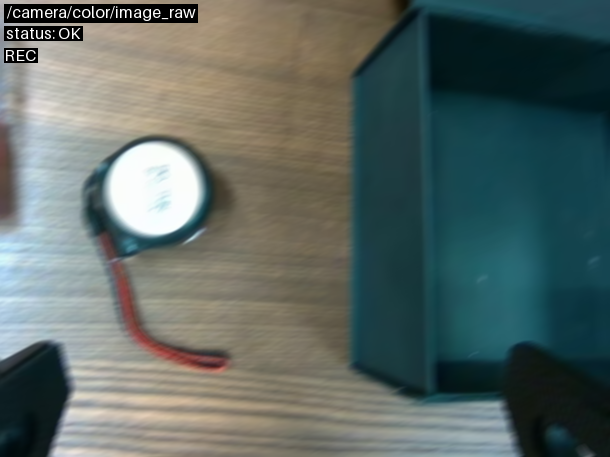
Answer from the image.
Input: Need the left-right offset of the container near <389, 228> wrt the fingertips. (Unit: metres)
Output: right: 0.051 m
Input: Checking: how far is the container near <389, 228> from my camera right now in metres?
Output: around 0.235 m
